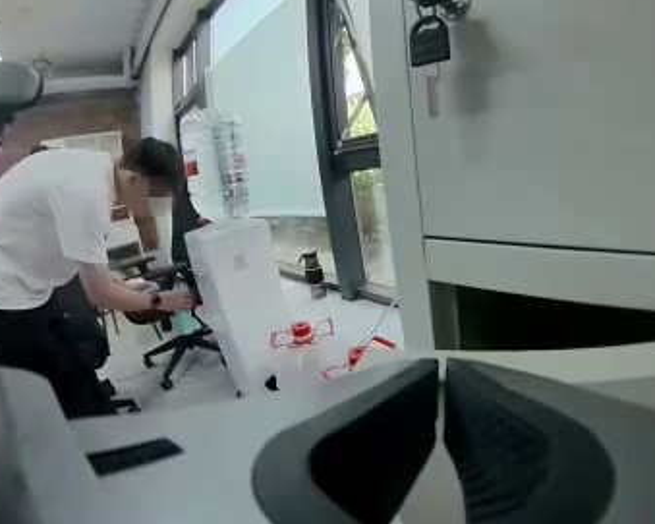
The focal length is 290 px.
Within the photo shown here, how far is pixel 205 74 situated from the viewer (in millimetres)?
2314

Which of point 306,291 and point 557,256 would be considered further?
point 306,291

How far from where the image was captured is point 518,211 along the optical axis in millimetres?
126

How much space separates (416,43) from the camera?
119 mm

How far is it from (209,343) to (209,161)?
123.5cm

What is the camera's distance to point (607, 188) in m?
0.087

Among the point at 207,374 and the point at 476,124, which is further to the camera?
the point at 207,374

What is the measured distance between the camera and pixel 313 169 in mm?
1479

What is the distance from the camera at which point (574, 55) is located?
7.7 centimetres

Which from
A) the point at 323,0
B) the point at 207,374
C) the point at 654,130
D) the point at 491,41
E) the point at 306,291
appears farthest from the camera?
the point at 207,374

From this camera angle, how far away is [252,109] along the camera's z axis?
1830mm

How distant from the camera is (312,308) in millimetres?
1485

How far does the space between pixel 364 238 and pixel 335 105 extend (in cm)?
63.6

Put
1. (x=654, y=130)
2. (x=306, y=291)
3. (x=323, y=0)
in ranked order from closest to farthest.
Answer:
(x=654, y=130), (x=323, y=0), (x=306, y=291)

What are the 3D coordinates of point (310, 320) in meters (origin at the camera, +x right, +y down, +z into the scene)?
(-0.082, 0.262, 1.389)

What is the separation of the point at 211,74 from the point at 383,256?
2.223 m

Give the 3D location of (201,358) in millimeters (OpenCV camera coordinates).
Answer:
(-851, 637, 2024)

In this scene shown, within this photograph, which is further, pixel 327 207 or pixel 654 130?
pixel 327 207

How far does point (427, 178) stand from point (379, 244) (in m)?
1.224

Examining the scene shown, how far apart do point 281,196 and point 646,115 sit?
183.6 cm

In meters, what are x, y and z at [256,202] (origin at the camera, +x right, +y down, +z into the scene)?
(-0.508, -0.404, 2.111)

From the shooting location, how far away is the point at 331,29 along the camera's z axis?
107.9cm

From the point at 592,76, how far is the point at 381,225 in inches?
49.34
